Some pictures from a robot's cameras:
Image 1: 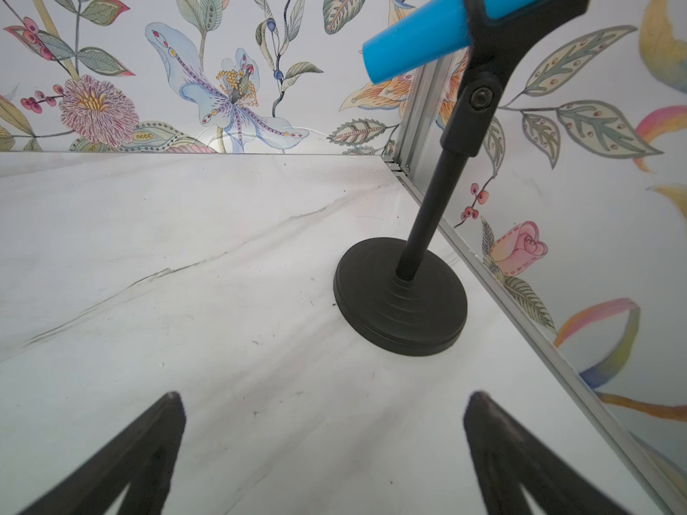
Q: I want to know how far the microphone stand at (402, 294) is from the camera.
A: Close to 0.243 m.
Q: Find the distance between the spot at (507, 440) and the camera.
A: It's roughly 0.080 m from the lens.
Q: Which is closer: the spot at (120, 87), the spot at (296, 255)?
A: The spot at (296, 255) is nearer the lens.
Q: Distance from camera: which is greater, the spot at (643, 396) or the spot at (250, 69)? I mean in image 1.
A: The spot at (250, 69) is deeper.
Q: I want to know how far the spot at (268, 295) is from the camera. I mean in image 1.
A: Around 0.238 m.
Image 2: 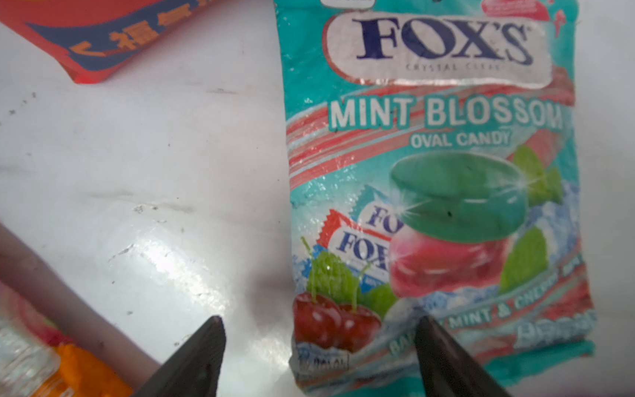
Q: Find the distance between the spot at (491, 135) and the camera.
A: I'd say 0.092 m.
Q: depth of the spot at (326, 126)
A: Approximately 0.089 m.
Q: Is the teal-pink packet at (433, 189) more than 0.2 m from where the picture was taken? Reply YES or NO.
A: NO
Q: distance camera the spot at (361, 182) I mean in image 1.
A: Somewhere near 0.402 m.
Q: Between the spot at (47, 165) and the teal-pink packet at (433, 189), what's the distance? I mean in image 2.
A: That's roughly 0.158 m.
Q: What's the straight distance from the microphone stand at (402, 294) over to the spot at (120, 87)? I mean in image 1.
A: I'd say 0.437 m.
